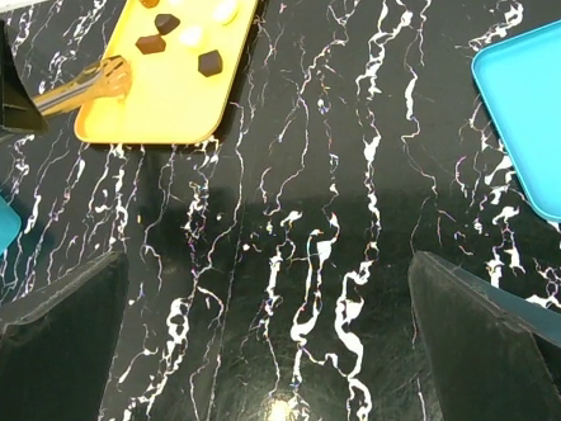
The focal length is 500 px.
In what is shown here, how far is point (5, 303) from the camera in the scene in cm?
57.9

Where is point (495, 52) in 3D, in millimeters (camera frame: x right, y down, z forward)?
(206, -151, 473)

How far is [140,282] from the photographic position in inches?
20.48

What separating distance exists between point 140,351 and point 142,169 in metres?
0.213

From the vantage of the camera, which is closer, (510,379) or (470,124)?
(510,379)

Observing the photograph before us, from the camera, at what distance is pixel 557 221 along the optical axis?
39.1 centimetres

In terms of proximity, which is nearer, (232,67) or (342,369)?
(342,369)

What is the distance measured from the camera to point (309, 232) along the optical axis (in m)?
0.472

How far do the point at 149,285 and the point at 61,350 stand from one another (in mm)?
422

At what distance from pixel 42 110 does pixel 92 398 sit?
485 mm

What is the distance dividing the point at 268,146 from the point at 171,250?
150 millimetres

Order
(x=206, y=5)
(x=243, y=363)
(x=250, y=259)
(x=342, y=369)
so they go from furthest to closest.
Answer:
(x=206, y=5) > (x=250, y=259) > (x=243, y=363) > (x=342, y=369)

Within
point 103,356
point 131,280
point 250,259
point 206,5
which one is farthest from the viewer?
point 206,5

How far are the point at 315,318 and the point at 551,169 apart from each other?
235mm

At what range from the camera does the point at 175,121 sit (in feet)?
1.939

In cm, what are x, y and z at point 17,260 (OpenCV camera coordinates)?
(-32.2, 6.1, 60.0)

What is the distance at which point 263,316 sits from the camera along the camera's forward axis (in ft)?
1.493

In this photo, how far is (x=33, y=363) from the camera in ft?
0.303

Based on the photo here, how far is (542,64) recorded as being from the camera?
1.486 feet

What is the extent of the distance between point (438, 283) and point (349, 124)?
394mm

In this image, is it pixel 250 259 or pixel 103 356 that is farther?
pixel 250 259

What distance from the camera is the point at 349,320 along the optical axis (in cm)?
42.5

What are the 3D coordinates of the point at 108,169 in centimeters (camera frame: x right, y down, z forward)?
(-21.1, -5.1, 60.5)
